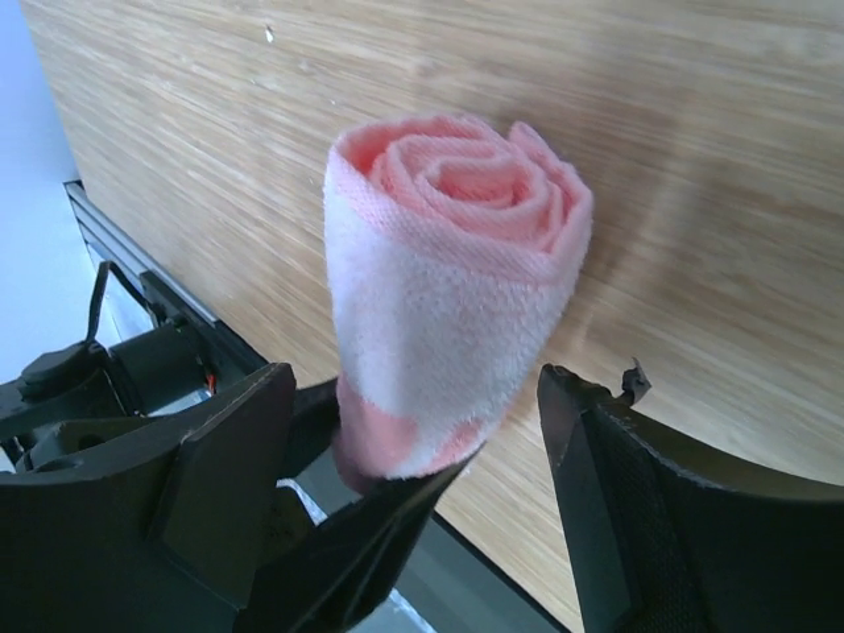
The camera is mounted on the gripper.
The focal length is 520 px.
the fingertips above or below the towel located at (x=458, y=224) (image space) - below
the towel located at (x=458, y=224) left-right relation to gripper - right
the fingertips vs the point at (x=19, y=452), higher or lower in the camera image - higher
